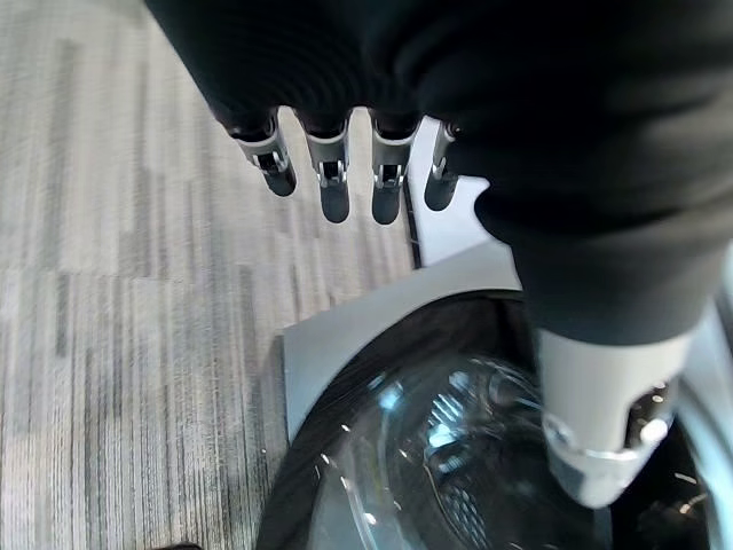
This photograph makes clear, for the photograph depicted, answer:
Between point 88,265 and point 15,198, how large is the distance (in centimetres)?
13.6

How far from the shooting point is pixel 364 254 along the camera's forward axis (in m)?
1.032

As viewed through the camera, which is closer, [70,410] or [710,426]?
[710,426]

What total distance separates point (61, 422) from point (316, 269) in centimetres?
54.6

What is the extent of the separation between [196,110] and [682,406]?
967mm

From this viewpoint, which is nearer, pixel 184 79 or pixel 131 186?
pixel 131 186

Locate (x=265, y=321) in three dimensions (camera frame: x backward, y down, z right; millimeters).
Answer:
(-756, 56, -231)

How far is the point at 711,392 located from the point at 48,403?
0.752 metres

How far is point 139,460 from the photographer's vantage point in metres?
0.549

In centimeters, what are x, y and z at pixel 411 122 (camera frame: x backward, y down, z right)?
(-9.0, -4.4, 0.9)

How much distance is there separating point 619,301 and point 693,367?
31.0 cm

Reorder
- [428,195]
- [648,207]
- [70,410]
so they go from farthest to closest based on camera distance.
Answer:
[70,410], [428,195], [648,207]

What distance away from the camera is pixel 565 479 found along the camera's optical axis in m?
0.090

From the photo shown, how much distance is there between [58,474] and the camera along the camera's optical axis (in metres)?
0.486

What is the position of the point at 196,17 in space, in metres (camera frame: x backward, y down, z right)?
(-0.061, -0.047, -0.030)

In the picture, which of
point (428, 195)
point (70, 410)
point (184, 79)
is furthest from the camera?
point (184, 79)

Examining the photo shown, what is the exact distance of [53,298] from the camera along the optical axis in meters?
0.537

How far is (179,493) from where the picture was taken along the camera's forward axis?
569 mm

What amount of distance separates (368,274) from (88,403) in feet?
2.203

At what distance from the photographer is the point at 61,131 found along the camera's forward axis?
0.612m

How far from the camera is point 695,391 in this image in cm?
27.8

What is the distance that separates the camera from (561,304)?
0.067 meters

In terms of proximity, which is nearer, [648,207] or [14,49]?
[648,207]
